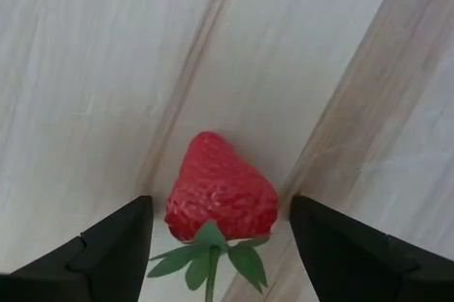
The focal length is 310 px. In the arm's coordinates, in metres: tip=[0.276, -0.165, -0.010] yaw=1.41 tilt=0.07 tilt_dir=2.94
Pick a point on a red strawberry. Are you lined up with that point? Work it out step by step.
Red strawberry: pixel (221, 191)
Going straight down, the gripper lands at: (225, 212)
Offset right in the image ≈ -0.004 m
Offset up in the image ≈ 0.016 m
Image right, in the arm's axes = (cos(yaw), sin(yaw)) = (cos(1.41), sin(1.41)) = (0.160, 0.987)
Image up, in the arm's axes = (-sin(yaw), cos(yaw)) = (-0.987, 0.160)
Move = offset right × image right + offset up × image up = -0.004 × (0.160, 0.987) + 0.016 × (-0.987, 0.160) = (-0.016, -0.001) m
New position = tip + move = (0.276, -0.165) + (-0.016, -0.001) = (0.260, -0.166) m
Distance to move = √((-0.016)² + (-0.001)²) = 0.016 m
Lined up (within 0.02 m)? 0.016 < 0.02, so yes
